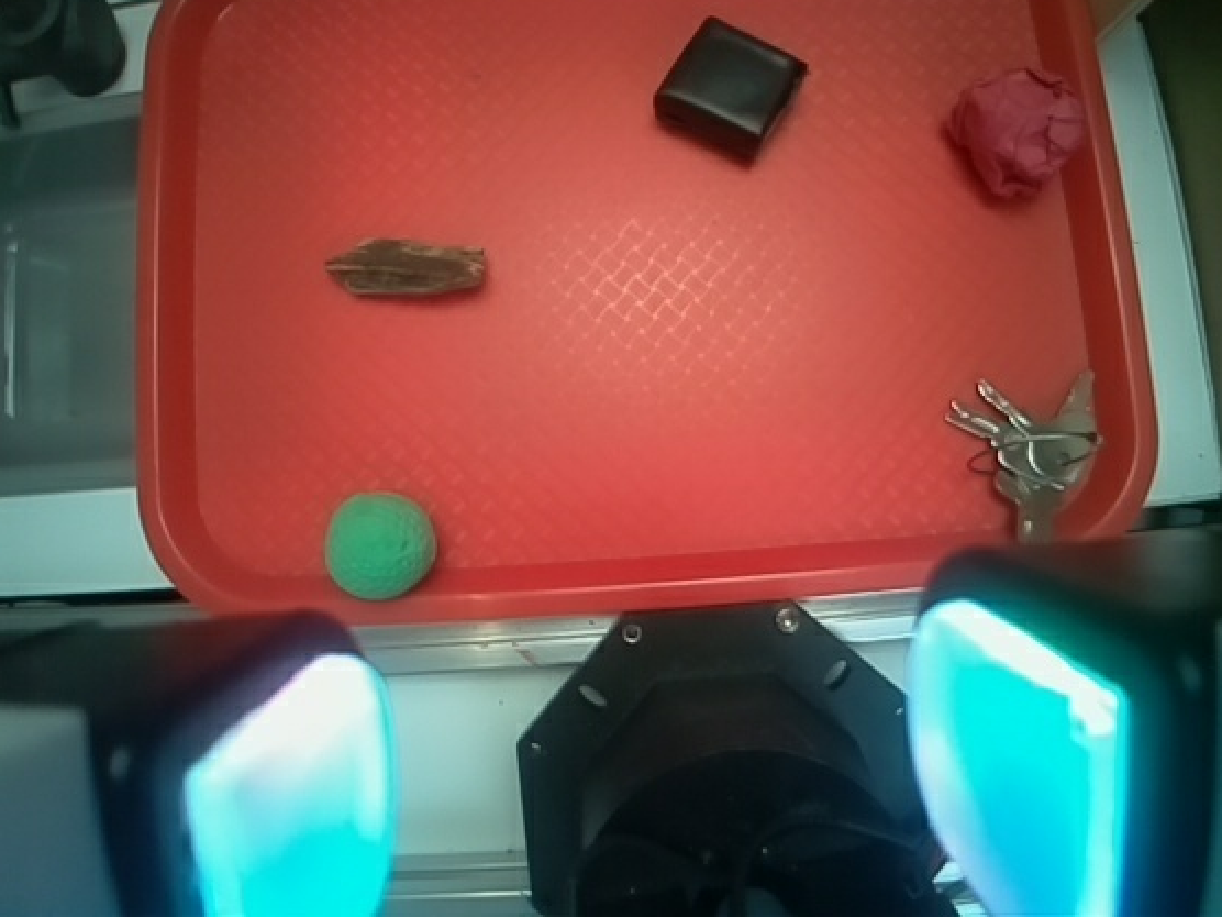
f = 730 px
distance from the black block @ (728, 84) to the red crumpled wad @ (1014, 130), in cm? 11.6 centimetres
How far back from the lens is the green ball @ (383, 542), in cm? The camera is 26.8 centimetres from the green ball @ (383, 542).
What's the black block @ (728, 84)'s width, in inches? Approximately 1.9 inches.
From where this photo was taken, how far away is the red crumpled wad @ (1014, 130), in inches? It's 11.2 inches away.
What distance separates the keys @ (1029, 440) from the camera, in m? Somewhere near 0.291 metres.
